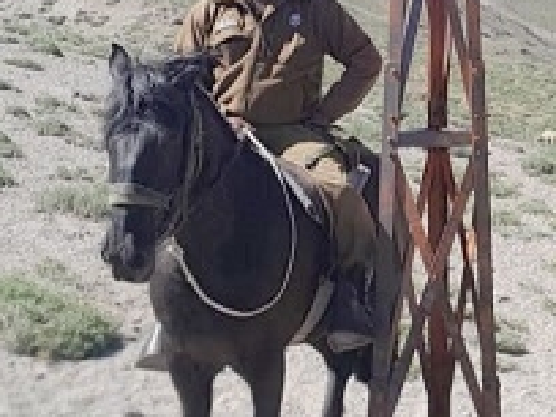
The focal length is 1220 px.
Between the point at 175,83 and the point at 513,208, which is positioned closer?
the point at 175,83

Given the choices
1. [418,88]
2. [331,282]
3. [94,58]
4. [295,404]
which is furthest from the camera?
[418,88]

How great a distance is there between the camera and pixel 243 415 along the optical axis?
9.11m

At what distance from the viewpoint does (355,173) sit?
6.80m

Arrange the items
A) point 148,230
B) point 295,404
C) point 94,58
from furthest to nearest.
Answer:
point 94,58
point 295,404
point 148,230

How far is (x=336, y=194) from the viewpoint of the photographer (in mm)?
6519

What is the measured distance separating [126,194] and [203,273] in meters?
0.81

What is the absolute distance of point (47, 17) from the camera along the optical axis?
117 ft

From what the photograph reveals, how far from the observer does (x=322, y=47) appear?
6729mm

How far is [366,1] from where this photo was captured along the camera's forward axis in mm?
63294

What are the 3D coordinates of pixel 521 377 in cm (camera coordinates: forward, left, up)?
(1055, -210, -148)

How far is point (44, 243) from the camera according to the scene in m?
12.9

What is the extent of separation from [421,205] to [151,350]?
5.18 feet

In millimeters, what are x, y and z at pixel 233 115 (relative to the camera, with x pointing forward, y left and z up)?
(6790, 223, 500)

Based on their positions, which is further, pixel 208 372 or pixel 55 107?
pixel 55 107

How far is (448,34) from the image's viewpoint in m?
6.43

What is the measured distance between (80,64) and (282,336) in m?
23.7

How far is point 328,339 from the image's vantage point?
21.9 ft

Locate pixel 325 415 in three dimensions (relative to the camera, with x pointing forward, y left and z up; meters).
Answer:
(7.65, -0.31, -1.26)

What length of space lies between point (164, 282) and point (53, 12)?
102 ft

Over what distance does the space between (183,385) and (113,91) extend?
151 cm

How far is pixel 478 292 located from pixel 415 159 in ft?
49.1

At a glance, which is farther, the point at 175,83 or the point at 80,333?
the point at 80,333
